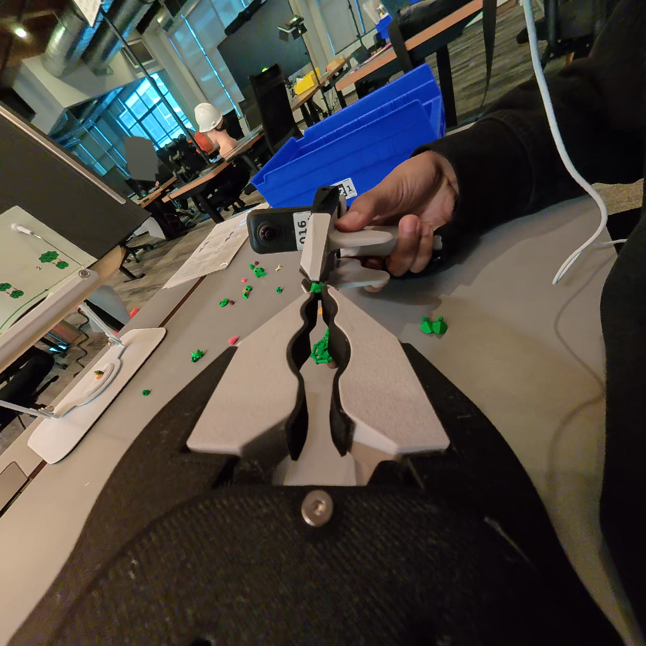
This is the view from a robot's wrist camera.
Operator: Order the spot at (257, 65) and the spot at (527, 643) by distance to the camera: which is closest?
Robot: spot at (527, 643)
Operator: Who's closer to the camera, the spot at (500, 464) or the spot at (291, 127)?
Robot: spot at (500, 464)
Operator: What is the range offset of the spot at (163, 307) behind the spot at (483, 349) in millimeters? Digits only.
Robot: 361
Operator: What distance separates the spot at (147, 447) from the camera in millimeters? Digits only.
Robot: 64
